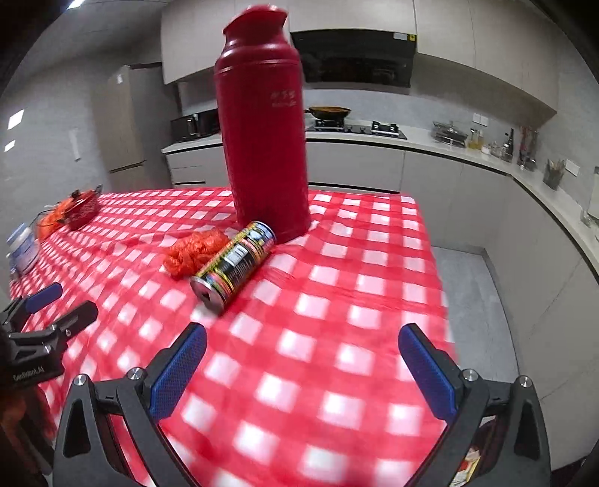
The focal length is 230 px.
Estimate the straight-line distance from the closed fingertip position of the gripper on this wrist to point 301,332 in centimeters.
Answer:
11.8

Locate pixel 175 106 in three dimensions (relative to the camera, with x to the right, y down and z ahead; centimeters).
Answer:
(-135.7, -163.1, 181.2)

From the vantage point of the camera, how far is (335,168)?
1.496 meters

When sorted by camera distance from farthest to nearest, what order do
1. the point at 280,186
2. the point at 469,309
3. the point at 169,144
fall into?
the point at 169,144
the point at 469,309
the point at 280,186

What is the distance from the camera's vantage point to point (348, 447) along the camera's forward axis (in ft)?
0.469

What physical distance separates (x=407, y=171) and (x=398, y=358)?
146.5 centimetres

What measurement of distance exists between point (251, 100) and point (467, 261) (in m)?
1.900

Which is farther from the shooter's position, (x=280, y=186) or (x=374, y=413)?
(x=280, y=186)

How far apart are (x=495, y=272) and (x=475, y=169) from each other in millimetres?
781

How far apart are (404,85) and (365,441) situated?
2074mm

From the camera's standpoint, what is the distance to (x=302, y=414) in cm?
17.1

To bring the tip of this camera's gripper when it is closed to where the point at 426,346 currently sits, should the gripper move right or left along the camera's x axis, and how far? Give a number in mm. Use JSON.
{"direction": "right", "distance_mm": 53}

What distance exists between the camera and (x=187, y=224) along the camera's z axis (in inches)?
17.22

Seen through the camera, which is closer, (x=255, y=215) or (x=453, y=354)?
(x=453, y=354)

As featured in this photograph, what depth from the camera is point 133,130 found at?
1.412m

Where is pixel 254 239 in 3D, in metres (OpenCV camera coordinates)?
(-0.062, -0.025, 0.298)

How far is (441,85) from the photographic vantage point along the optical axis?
3.948 feet

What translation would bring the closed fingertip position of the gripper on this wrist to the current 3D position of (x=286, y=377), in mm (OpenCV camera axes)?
(-15, 78, 71)

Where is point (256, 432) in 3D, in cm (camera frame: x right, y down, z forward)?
(-4.0, 15.4, 15.7)

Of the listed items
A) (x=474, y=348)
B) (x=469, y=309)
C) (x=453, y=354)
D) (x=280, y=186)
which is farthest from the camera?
(x=469, y=309)

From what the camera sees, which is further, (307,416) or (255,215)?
(255,215)

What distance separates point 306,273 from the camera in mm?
308

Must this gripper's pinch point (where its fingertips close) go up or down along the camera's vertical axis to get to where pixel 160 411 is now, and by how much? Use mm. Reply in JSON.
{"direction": "down", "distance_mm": 17}

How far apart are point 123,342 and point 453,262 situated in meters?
1.914

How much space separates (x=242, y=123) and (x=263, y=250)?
0.175 m

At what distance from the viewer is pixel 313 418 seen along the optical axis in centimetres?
16.8

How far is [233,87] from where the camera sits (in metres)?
0.223
